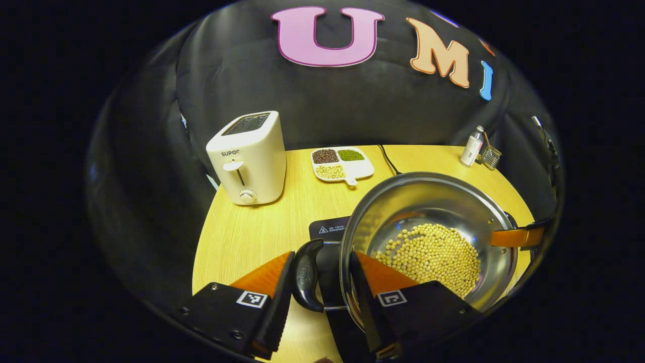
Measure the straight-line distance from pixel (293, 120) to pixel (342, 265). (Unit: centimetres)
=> That's roughly 43.8 centimetres.
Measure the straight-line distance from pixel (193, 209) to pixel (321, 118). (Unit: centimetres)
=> That's roughly 54.5 centimetres.
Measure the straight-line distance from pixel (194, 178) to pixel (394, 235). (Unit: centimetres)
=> That's roughly 58.3 centimetres.
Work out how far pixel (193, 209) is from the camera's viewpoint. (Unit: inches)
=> I'd say 16.3 inches.
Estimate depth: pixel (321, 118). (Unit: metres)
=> 0.436 metres from the camera.
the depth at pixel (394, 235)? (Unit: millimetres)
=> Depth: 191 millimetres.
